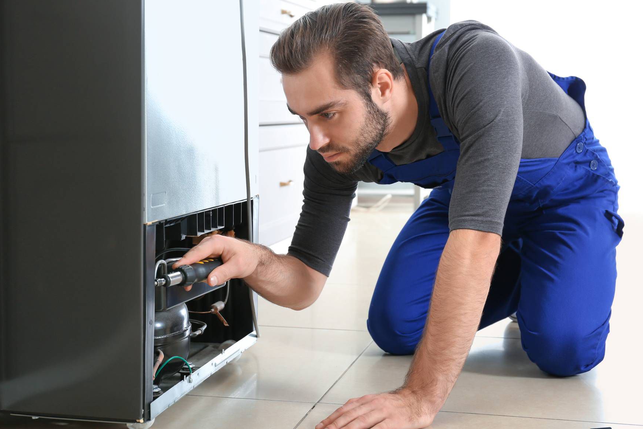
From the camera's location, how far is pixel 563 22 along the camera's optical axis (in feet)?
13.7

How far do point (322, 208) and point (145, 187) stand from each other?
496mm

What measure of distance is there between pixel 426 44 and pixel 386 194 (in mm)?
3305

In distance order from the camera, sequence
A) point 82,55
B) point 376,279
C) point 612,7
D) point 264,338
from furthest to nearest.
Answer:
point 612,7 > point 376,279 > point 264,338 > point 82,55

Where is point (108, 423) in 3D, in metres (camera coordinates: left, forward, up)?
(0.34, 1.20, -0.33)

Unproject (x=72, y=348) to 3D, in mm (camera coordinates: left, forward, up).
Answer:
(364, 1108, -195)

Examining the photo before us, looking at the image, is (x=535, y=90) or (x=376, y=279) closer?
(x=535, y=90)

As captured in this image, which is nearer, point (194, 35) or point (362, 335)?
point (194, 35)

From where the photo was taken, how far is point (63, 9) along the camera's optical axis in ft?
3.47

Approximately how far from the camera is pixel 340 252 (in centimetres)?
287

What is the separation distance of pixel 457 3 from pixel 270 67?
239 centimetres

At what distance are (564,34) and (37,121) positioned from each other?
12.0 feet

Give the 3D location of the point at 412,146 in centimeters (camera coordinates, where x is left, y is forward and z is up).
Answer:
(-16, 136, 12)

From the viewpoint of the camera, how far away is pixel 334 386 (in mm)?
1381

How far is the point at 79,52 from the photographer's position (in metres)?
1.06

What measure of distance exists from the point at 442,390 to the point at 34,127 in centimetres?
71

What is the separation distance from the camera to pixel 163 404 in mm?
1159

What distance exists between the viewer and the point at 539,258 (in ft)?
5.02

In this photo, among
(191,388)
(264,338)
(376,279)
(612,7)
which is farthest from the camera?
(612,7)

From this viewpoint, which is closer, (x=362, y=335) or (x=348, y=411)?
(x=348, y=411)

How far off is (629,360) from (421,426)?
2.11 feet

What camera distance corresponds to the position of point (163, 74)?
109 centimetres

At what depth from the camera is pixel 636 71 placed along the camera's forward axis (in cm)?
416
